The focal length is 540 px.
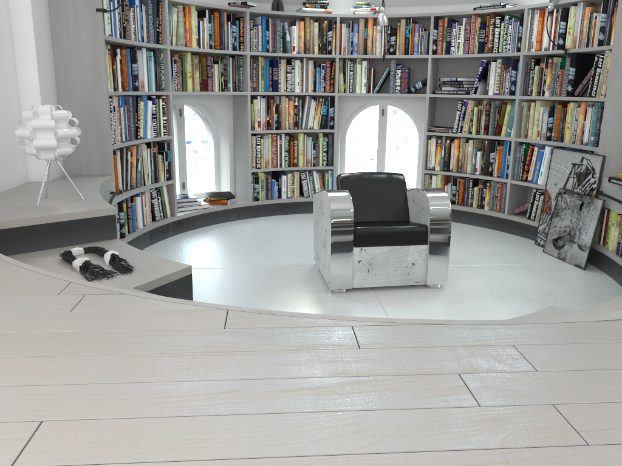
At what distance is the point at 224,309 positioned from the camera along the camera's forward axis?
1564 mm

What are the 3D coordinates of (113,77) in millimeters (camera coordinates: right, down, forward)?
(-1460, -1027, 3977)

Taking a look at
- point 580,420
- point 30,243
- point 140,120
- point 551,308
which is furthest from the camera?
point 140,120

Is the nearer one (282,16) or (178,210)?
(178,210)

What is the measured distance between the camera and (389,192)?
3989 mm

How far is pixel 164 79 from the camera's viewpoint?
182 inches

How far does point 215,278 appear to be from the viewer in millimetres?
3813

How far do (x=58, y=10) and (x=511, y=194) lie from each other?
4065mm

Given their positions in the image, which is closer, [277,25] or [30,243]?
[30,243]

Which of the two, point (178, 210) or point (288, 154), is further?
point (288, 154)

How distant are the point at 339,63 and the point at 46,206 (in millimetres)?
3560

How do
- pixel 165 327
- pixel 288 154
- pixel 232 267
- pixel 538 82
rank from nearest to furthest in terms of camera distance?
pixel 165 327
pixel 232 267
pixel 538 82
pixel 288 154

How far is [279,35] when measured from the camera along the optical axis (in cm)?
534

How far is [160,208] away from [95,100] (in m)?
1.24

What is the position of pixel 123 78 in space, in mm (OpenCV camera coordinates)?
(-1440, -1064, 4137)

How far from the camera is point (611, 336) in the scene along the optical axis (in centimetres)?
142

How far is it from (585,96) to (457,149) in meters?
1.29

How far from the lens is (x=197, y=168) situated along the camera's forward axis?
2574 centimetres

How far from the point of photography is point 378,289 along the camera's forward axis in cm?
366

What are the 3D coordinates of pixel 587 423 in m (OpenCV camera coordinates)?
(0.54, 0.40, 1.05)

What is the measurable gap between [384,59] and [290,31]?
42.0 inches

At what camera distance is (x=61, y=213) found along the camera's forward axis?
271 centimetres

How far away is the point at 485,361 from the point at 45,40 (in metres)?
3.49
